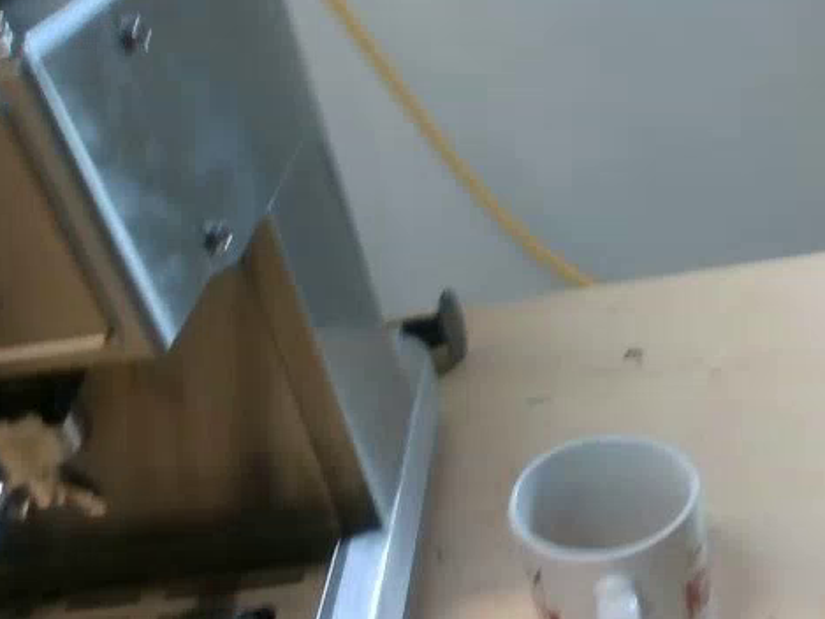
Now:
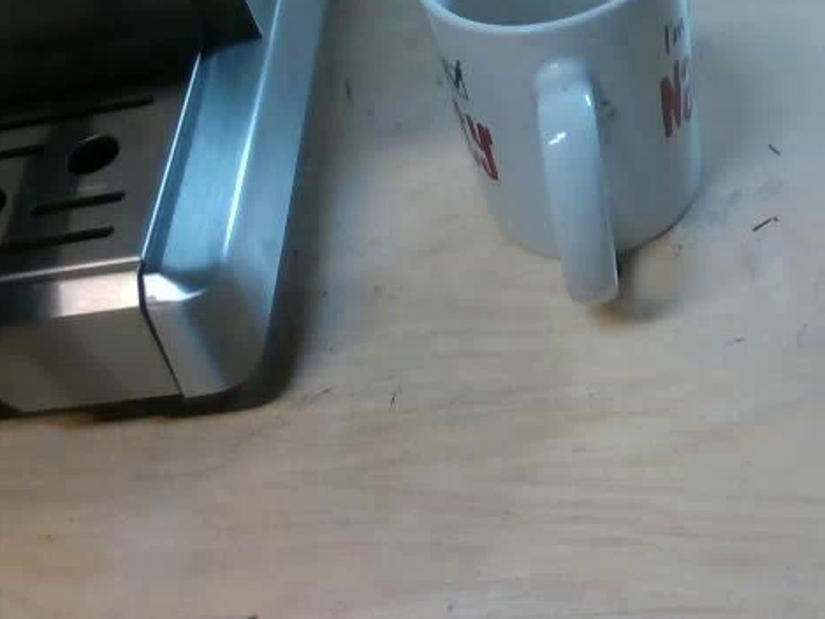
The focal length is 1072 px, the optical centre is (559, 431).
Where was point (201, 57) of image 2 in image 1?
[339, 545]
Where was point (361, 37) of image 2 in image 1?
[450, 512]
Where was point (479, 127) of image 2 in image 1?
[549, 612]
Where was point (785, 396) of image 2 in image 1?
out of view
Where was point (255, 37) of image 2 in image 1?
[378, 527]
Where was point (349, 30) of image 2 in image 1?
[440, 506]
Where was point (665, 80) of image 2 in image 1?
[689, 583]
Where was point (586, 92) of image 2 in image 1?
[632, 597]
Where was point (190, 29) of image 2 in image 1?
[333, 520]
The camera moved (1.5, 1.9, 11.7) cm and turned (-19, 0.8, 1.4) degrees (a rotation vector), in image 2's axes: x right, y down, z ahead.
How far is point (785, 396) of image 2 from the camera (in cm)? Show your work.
Match in image 1: out of view, so can't triangulate
Depth by eye ≈ 33.2 cm
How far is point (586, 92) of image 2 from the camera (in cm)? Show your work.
Match in image 1: (632, 597)
Lens distortion: small
Corrected for the turn = (632, 597) rotated by (19, -0.8, -1.4) degrees = (617, 237)
Shift in y = 237 - 92 = 145 px
Pixels from centre = 237 - 431 = -194 px
Depth = (focal length · move down - pixels from centre · move ahead) / shift = (1072 · 1.9 - (-194) · 11.7) / 145 = (2036.8 - (-2269.8)) / 145 = 4306.6 / 145 = 29.7 cm
